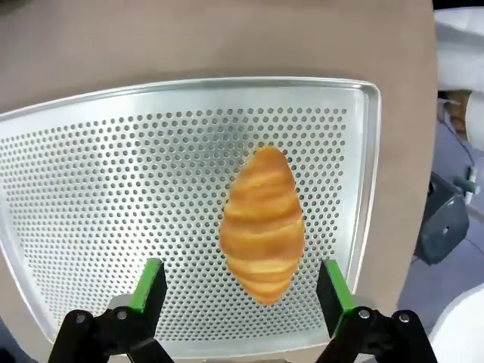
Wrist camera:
Q: Based on the photo, is the croissant narrow enough to grip with fingers that open to 4.5 cm? Yes or no?
A: no
Q: To get to the croissant in this view, which way must the perforated tray located at (99,190) slide, left or right?
A: right
